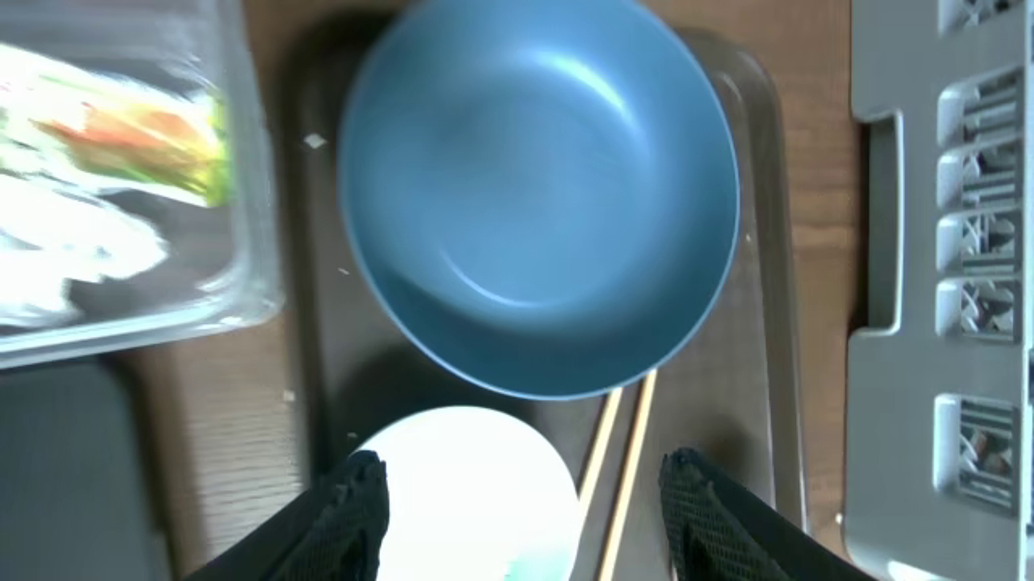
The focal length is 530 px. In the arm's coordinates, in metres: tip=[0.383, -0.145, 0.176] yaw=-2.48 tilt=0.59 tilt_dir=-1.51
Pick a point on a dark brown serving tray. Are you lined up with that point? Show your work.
Dark brown serving tray: at (722, 412)
Spot straight below the gripper: (391, 364)
Error right in the picture ~ 0.206 m
Error up in the picture ~ -0.038 m
Picture right, in the arm's axes = (cos(yaw), sin(yaw)) = (cos(-2.48), sin(-2.48)) = (-0.789, -0.614)
Picture up, in the arm's axes = (-sin(yaw), cos(yaw)) = (0.614, -0.789)
Move = error right * picture right + error up * picture up = 0.206 * (-0.789, -0.614) + (-0.038) * (0.614, -0.789) = (-0.186, -0.097) m
New position = tip + move = (0.383, -0.145) + (-0.186, -0.097) = (0.197, -0.242) m
Distance to move = sqrt((-0.186)**2 + (-0.097)**2) = 0.210 m
Lined up (within 0.02 m)? 0.210 >= 0.02, so no
